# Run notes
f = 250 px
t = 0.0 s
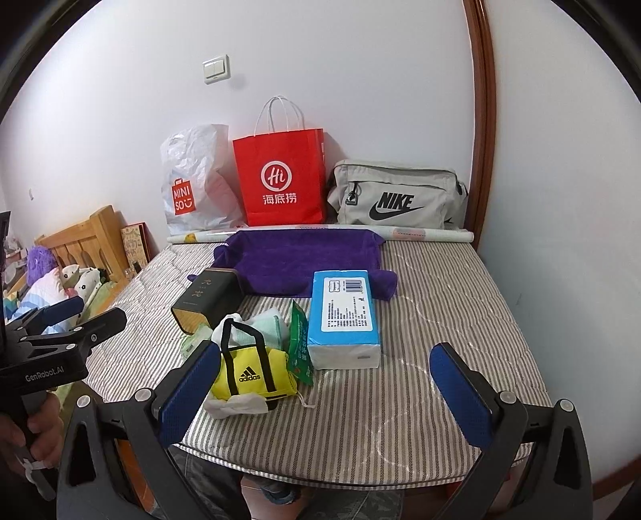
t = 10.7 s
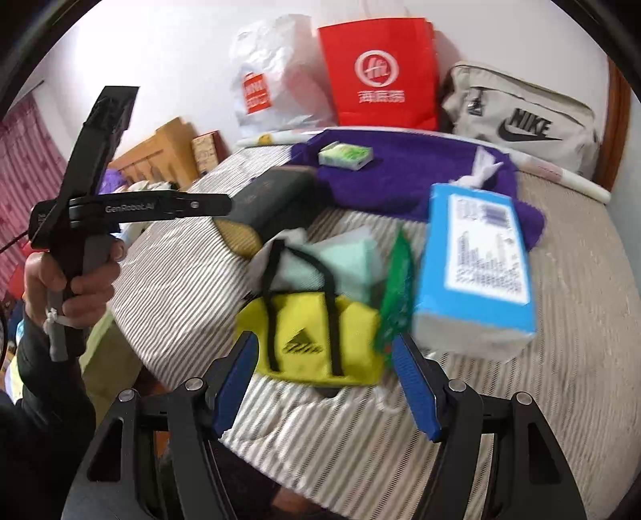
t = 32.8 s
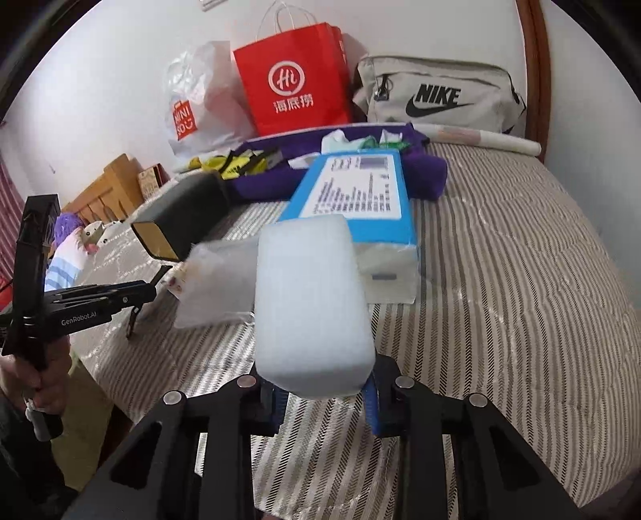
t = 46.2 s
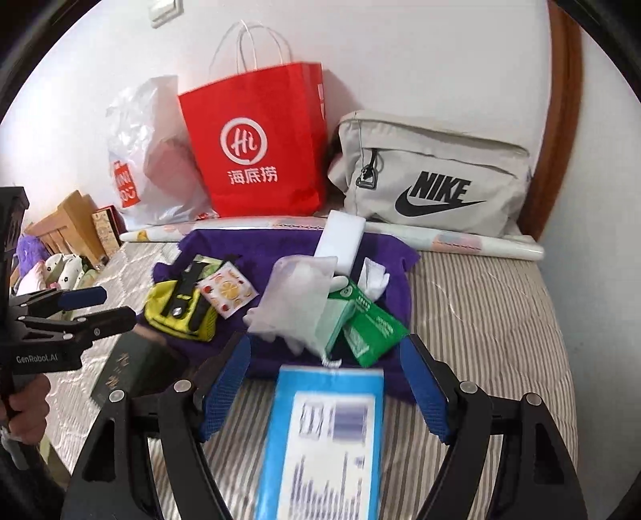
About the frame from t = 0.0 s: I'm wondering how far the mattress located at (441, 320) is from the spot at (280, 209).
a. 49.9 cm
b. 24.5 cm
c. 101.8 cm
a
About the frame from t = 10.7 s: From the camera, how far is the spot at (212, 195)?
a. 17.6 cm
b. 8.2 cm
a
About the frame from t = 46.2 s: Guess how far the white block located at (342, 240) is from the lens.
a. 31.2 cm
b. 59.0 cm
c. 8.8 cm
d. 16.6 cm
a
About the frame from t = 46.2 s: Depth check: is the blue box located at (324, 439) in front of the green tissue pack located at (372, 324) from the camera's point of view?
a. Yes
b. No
a
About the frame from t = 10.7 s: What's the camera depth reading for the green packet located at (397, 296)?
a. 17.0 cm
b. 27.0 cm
a
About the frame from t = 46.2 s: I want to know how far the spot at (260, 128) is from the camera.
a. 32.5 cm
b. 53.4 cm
a
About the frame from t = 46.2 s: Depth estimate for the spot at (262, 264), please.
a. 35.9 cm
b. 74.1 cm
a
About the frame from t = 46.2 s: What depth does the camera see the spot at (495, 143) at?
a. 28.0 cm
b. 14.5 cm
a
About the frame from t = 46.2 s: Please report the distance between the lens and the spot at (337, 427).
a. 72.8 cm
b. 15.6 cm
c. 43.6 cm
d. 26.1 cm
b
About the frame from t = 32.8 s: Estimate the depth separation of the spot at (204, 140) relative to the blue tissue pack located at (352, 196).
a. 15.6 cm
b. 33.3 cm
b
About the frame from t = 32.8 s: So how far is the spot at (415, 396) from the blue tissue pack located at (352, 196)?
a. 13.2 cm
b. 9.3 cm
a
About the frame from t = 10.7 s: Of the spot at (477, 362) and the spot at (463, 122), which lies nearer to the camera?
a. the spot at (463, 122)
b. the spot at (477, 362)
b
